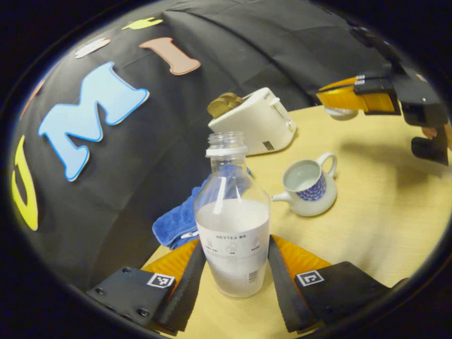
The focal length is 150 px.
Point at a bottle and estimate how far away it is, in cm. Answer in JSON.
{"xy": [232, 200], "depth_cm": 9.6}
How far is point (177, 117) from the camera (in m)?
0.412
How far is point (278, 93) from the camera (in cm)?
59.4
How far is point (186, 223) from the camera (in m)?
0.355
